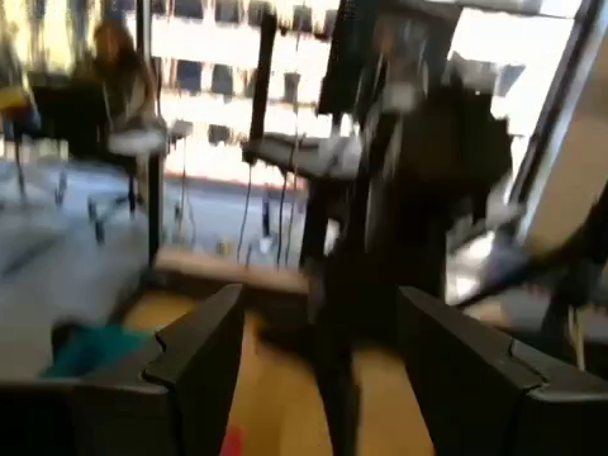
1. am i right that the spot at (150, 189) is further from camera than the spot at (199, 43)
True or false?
false
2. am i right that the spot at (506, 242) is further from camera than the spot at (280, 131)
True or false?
true
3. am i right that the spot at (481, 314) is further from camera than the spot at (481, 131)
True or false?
true
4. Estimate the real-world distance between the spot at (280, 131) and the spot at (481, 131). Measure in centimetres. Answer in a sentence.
I get 123cm.
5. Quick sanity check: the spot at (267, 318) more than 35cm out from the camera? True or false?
true
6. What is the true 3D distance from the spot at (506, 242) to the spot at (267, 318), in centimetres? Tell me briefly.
Just about 320cm.
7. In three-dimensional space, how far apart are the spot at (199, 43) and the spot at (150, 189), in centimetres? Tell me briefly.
Roughly 163cm.
